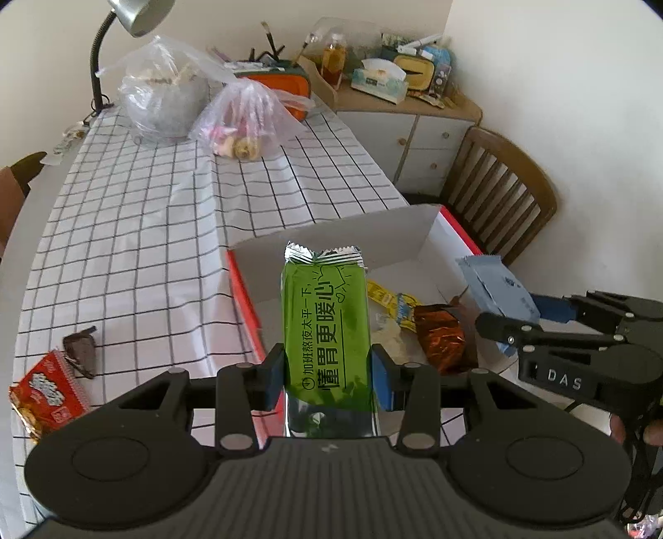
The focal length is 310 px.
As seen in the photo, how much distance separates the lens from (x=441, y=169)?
1.078 m

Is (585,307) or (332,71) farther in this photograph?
(332,71)

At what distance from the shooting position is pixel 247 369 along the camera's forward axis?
0.321ft

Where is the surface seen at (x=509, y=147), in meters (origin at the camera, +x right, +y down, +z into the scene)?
(0.608, -0.431, 0.848)

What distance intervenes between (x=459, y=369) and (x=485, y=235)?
2.846ft

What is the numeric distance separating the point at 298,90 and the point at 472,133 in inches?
27.25

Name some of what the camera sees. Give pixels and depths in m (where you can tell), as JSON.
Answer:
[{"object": "dark wrapper", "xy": [81, 350], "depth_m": 0.267}, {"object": "red-edged box", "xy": [245, 290], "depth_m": 0.266}, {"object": "checked tablecloth", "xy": [157, 231], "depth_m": 0.421}, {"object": "green snack packet", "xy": [325, 319], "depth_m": 0.148}, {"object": "red snack packet", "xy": [47, 393]}]

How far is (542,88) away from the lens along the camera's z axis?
668mm

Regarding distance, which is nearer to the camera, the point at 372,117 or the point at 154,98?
the point at 154,98

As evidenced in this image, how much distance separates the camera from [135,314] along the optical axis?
336mm

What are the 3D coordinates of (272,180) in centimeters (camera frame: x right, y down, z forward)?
(-10.0, -17.2, 53.7)

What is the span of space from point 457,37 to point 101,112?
1.271 m

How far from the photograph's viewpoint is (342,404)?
5.15 inches

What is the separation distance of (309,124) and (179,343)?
1.959ft

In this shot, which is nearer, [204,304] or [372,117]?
[204,304]

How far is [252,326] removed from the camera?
0.838 ft

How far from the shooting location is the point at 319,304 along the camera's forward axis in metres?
0.151

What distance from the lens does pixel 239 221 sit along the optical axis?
0.452 meters
